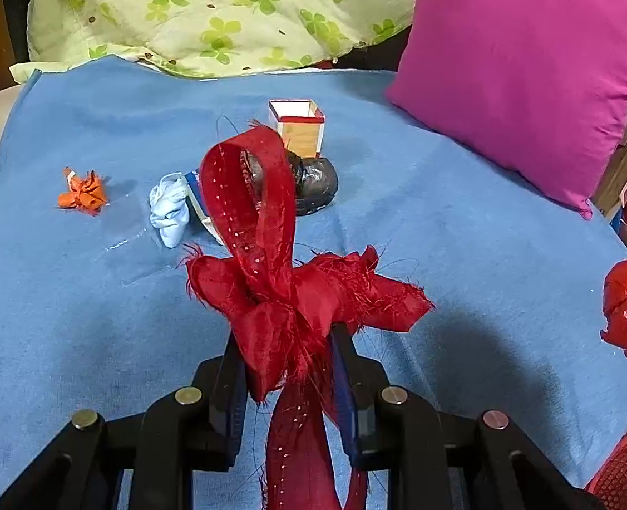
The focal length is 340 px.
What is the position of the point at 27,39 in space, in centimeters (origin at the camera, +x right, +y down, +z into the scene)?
(-80.1, -61.7, 56.3)

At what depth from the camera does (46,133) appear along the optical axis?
1.347 ft

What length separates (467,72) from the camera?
382mm

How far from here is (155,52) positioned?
62.2 centimetres

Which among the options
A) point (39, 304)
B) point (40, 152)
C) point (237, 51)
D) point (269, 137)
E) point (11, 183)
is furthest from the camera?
point (237, 51)

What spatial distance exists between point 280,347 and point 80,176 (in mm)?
418

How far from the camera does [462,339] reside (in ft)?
0.83

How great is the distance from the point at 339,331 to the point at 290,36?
2.703ft

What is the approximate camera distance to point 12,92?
0.48 m

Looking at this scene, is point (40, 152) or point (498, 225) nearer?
point (498, 225)

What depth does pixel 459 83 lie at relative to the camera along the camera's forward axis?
0.40 meters

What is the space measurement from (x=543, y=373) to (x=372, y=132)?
37.0 centimetres

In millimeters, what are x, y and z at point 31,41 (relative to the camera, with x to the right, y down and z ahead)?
(-785, -608, 573)

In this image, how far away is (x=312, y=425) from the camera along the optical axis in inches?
4.02

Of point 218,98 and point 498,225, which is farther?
point 218,98

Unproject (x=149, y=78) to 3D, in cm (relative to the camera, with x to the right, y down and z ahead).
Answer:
(-29.8, -32.9, 52.1)

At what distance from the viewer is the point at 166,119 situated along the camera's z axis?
457 mm

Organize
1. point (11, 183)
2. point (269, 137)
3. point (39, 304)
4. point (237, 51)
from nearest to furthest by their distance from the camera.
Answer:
1. point (269, 137)
2. point (39, 304)
3. point (11, 183)
4. point (237, 51)

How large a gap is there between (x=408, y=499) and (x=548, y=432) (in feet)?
0.83

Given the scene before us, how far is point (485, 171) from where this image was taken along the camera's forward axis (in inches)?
16.65

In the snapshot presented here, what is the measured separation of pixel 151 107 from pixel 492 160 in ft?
1.77

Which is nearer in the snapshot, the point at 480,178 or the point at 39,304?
the point at 39,304

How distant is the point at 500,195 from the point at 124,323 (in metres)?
0.44
